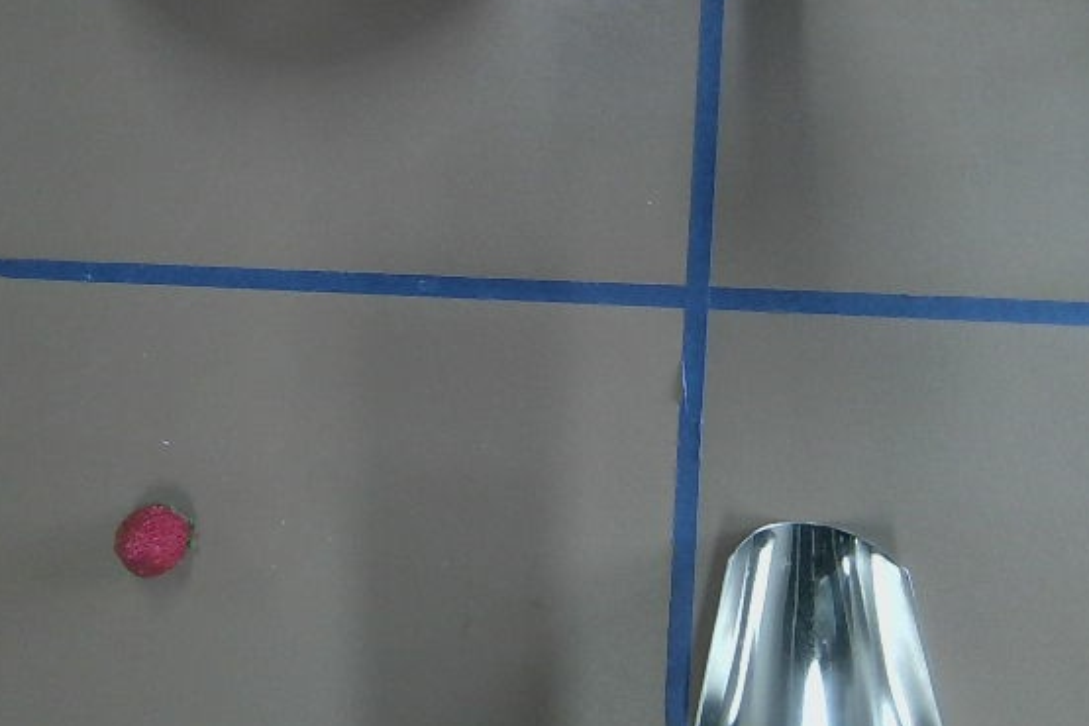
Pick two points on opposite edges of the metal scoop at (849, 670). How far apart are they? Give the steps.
Actual size ≈ 8.5 cm
Edge pixels: (707, 670), (927, 670)
Size in pixels = 927 - 707 = 220 px
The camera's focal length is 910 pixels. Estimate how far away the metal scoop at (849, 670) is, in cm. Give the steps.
Distance = focal length * actual size / size in pixels = 910 * 8.5 / 220 = 35.2 cm
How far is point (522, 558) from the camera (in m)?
0.400
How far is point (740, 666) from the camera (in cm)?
36.3
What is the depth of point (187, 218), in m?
0.433
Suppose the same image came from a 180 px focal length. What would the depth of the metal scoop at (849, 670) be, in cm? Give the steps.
Distance = focal length * actual size / size in pixels = 180 * 8.5 / 220 = 7.0 cm
